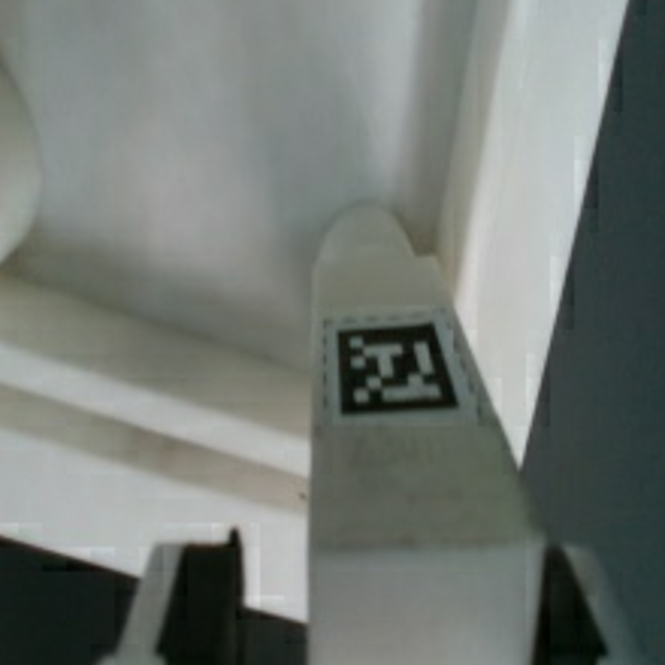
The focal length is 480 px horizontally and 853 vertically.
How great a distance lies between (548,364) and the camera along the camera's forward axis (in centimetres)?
15.7

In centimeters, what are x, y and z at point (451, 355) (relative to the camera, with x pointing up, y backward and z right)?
(-0.2, -8.9, 2.2)

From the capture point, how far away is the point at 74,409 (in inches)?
5.40

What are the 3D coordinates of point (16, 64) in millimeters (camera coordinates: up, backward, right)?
(41, -131, -86)

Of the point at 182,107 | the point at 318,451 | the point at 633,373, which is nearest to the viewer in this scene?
the point at 318,451

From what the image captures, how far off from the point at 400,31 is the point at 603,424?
0.337 ft

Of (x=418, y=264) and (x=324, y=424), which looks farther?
(x=418, y=264)

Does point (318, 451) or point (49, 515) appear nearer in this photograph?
point (318, 451)

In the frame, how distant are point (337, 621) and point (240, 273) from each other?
0.301 ft

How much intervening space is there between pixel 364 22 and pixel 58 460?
0.11 m

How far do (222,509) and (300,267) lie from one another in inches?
1.80

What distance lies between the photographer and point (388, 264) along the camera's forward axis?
0.376 feet

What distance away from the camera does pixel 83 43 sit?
0.13 metres

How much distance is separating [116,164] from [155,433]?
4.5 cm

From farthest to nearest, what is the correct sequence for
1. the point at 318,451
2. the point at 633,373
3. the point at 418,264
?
the point at 633,373 → the point at 418,264 → the point at 318,451

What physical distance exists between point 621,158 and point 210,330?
128 millimetres

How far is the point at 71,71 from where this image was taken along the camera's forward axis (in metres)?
0.13

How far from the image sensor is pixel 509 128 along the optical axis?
112 millimetres

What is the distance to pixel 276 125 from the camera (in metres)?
0.14

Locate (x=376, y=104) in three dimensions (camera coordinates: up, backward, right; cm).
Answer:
(3.7, -13.6, 1.3)

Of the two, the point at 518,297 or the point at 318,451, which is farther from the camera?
the point at 518,297

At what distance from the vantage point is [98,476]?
0.438 feet

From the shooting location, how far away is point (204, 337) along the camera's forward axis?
0.15 metres
